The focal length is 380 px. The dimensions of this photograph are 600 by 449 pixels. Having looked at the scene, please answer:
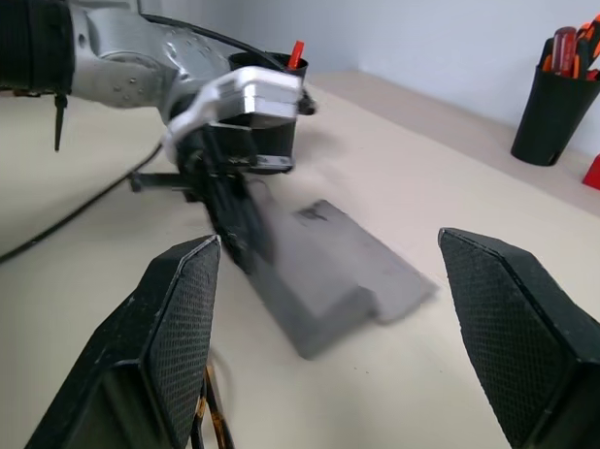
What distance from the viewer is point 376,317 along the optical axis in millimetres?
257

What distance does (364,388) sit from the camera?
215 mm

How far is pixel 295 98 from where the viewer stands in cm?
23.3

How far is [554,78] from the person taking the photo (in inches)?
18.22

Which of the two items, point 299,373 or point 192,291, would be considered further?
point 299,373

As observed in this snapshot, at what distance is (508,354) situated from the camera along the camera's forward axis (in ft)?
0.231

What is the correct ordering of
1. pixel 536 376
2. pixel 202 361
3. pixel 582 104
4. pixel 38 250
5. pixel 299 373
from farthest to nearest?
pixel 582 104 → pixel 38 250 → pixel 299 373 → pixel 202 361 → pixel 536 376

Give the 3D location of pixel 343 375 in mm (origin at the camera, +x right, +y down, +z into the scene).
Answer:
(25, 88, 221)

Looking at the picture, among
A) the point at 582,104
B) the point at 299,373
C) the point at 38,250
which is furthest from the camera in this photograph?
the point at 582,104

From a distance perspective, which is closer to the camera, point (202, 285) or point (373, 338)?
point (202, 285)

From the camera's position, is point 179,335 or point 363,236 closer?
point 179,335

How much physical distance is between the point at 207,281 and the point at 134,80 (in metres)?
0.221

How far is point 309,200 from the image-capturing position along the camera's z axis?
383mm

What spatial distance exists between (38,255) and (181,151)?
0.147 metres

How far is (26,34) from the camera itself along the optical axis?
8.67 inches

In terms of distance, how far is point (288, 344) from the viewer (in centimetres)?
23.7

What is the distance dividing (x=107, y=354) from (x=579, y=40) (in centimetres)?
59.2

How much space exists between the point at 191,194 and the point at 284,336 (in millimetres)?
120

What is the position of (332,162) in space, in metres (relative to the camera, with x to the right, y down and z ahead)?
(0.039, -0.075, 0.465)

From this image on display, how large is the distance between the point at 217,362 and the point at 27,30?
226 mm

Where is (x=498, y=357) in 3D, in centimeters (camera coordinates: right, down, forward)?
(3.8, 2.5, 7.3)

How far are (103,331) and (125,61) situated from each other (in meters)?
0.236

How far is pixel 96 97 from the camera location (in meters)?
0.258
